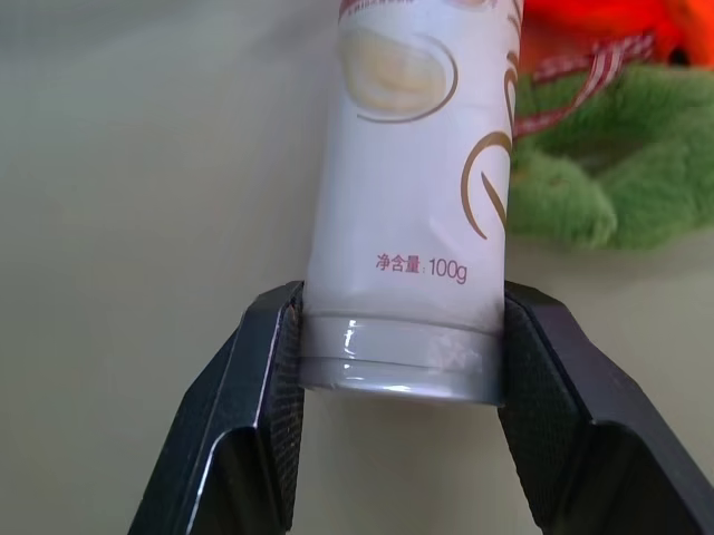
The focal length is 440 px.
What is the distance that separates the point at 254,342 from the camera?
7.2 cm

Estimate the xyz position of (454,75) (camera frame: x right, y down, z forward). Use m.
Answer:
(0.021, -0.039, 0.089)

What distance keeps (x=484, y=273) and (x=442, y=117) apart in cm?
3.2

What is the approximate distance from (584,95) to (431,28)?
5.7cm

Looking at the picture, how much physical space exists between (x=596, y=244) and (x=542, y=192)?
1.7 cm

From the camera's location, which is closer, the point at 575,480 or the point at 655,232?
the point at 575,480

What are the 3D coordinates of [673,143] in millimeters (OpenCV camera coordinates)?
(77, -30, 106)

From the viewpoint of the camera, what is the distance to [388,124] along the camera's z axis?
0.289ft

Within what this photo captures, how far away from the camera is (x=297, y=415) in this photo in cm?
8.1

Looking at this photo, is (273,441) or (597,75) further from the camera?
(597,75)

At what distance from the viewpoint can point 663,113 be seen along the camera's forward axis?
4.49 inches

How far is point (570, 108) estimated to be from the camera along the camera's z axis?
0.121 metres

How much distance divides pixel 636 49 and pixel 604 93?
2.2 centimetres

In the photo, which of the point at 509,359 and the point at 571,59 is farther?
the point at 571,59

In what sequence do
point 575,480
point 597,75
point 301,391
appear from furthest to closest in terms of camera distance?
point 597,75 → point 301,391 → point 575,480

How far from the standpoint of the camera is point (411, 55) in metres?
0.089

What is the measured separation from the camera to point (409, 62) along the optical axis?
89 millimetres

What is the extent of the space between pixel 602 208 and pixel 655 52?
64mm

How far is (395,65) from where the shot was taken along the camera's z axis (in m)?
0.090

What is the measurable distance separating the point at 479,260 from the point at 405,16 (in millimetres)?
53

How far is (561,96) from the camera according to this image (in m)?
0.123

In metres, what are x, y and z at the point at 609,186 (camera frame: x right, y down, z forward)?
(0.062, -0.019, 0.106)

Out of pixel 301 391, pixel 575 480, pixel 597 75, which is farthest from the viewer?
pixel 597 75
